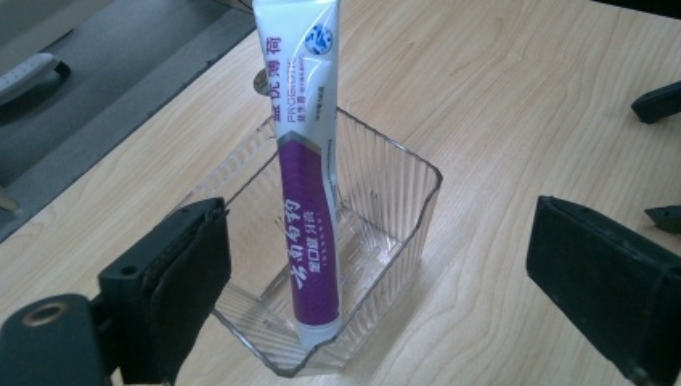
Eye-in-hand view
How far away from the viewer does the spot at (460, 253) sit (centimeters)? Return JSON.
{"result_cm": 24.4}
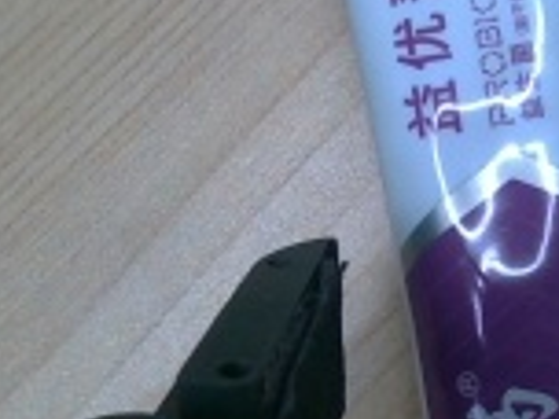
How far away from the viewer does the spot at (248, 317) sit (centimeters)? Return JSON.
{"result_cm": 8.2}
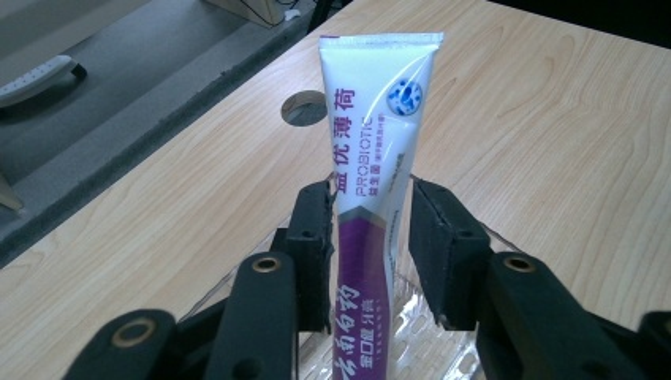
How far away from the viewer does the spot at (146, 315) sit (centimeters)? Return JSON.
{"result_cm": 6.0}
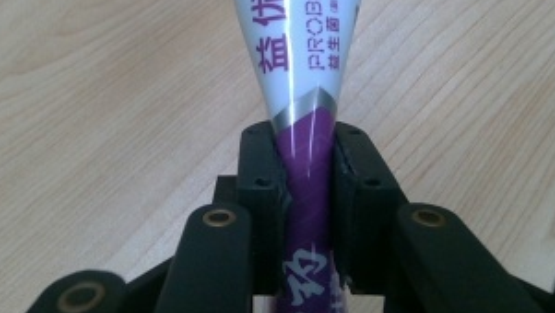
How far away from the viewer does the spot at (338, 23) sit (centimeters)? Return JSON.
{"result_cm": 9.5}
